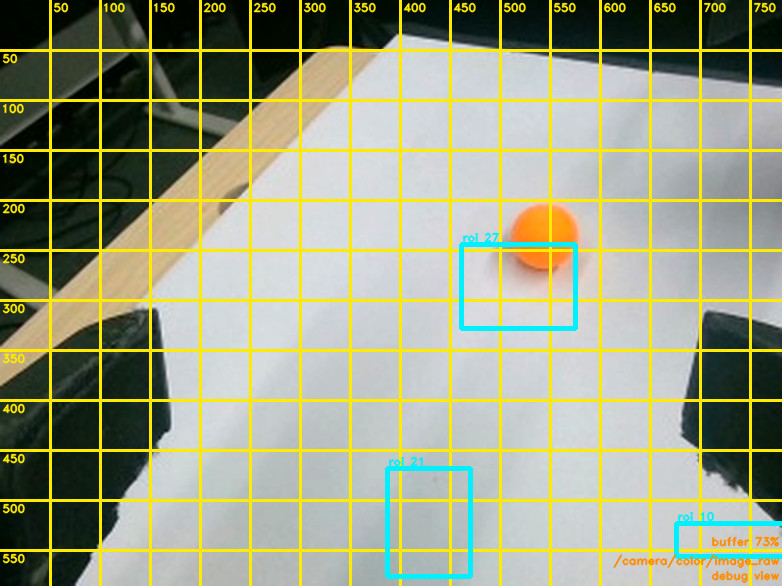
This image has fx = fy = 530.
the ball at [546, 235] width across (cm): 3.9
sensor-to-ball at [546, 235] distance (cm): 31.6
